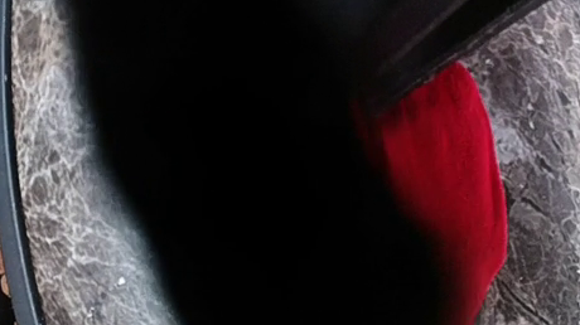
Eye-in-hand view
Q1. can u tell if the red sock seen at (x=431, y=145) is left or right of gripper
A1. My answer: right.

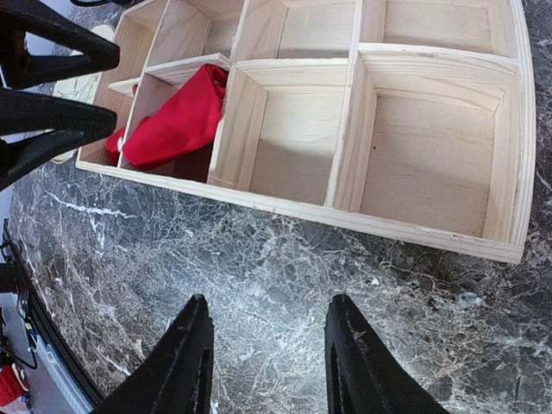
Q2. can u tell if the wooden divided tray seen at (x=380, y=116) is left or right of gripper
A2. My answer: right.

